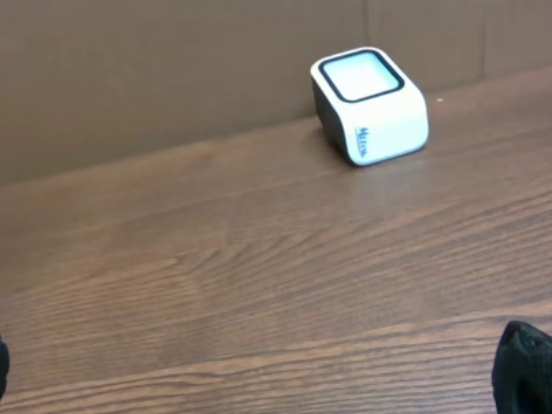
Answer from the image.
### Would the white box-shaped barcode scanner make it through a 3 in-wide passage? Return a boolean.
false

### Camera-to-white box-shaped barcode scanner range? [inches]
approximately 17.5 in

